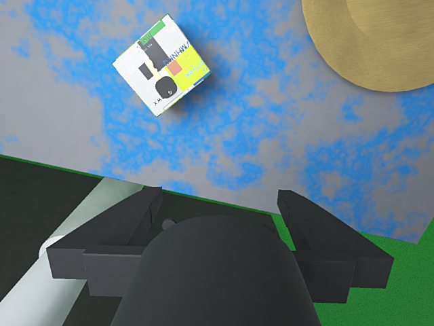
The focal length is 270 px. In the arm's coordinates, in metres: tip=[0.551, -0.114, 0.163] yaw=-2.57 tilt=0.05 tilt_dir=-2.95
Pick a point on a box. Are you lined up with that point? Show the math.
Box: pixel (167, 62)
Going straight down, the gripper lands at: (213, 124)
Offset right in the image: about -0.048 m
Offset up in the image: about 0.076 m
Image right, in the arm's axes = (cos(yaw), sin(yaw)) = (cos(-2.57), sin(-2.57)) = (-0.841, -0.541)
Image up, in the arm's axes = (-sin(yaw), cos(yaw)) = (0.541, -0.841)
Move = offset right * image right + offset up * image up = -0.048 * (-0.841, -0.541) + 0.076 * (0.541, -0.841) = (0.081, -0.038) m
Goal = tip + move = (0.551, -0.114) + (0.081, -0.038) = (0.632, -0.152) m
Length of the move = sqrt(0.081^2 + (-0.038)^2) = 0.089 m
Lined up (within 0.02 m)? 0.089 >= 0.02, so no
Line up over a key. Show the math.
Key: pixel (162, 82)
Going straight down, the gripper lands at: (213, 124)
Offset right in the image: about -0.053 m
Offset up in the image: about 0.058 m
Image right, in the arm's axes = (cos(yaw), sin(yaw)) = (cos(-2.57), sin(-2.57)) = (-0.841, -0.541)
Image up, in the arm's axes = (-sin(yaw), cos(yaw)) = (0.541, -0.841)
Move = offset right * image right + offset up * image up = -0.053 * (-0.841, -0.541) + 0.058 * (0.541, -0.841) = (0.076, -0.020) m
Goal = tip + move = (0.551, -0.114) + (0.076, -0.020) = (0.627, -0.134) m
Length of the move = sqrt(0.076^2 + (-0.020)^2) = 0.079 m
Lined up already (within 0.02 m)? 0.079 >= 0.02, so no
